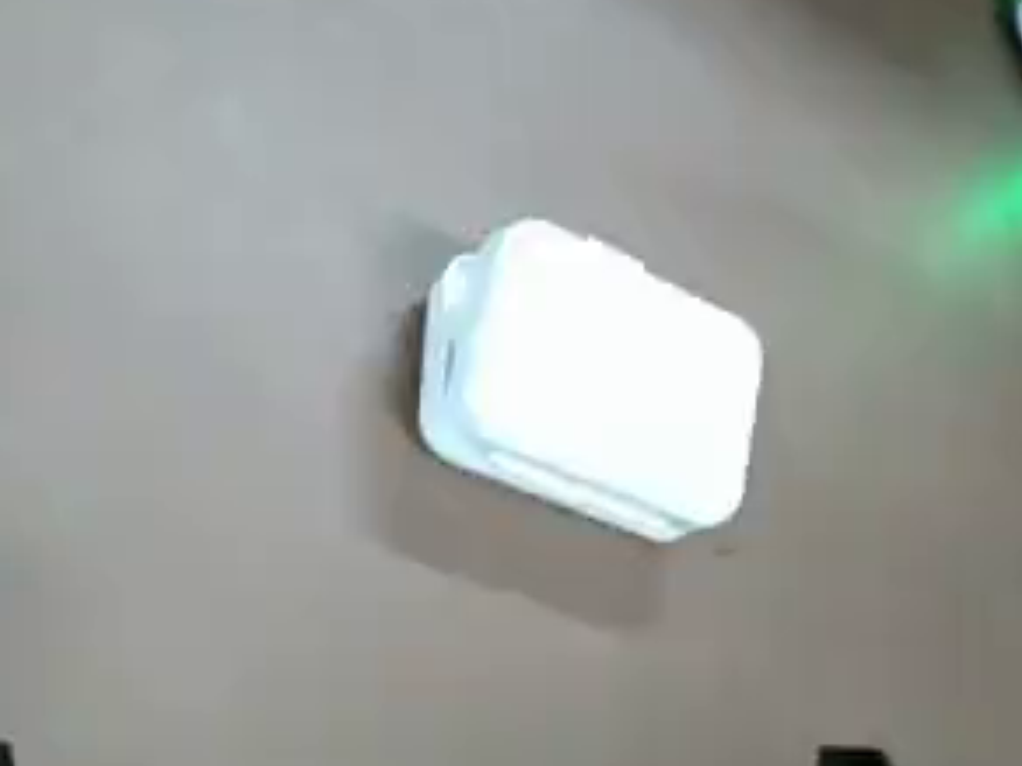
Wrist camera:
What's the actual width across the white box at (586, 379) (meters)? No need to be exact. Roughly 0.11 meters.
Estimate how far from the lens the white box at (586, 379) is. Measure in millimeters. Roughly 417 millimeters.
